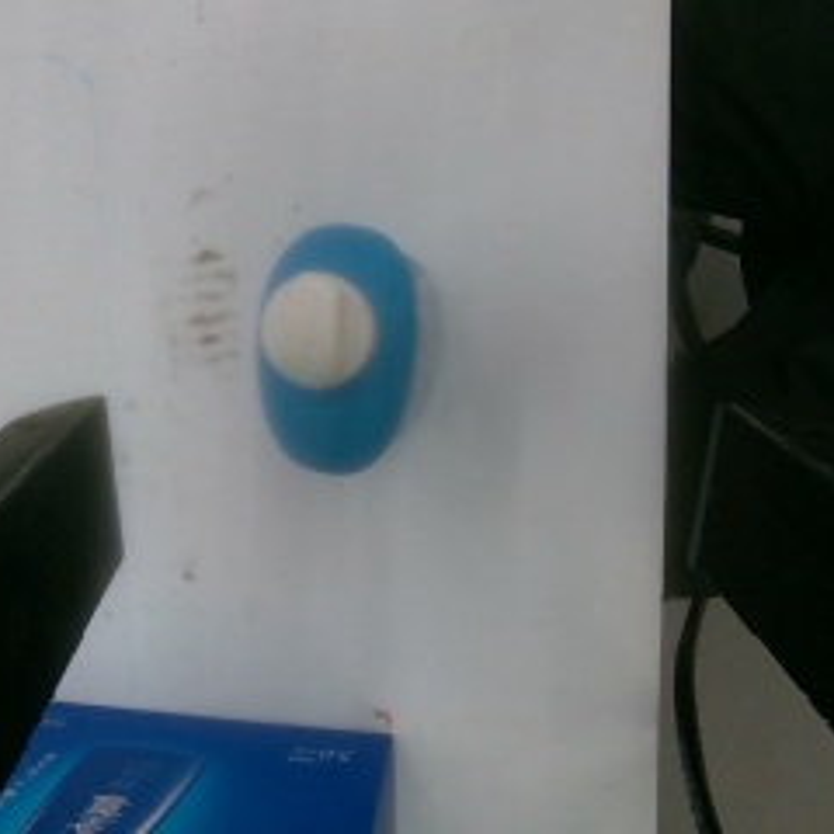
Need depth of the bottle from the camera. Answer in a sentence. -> Along the camera's viewing axis, the bottle is 21.3 cm out.
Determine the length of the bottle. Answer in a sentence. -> The true length of the bottle, not its pixel size, is 8.1 cm.
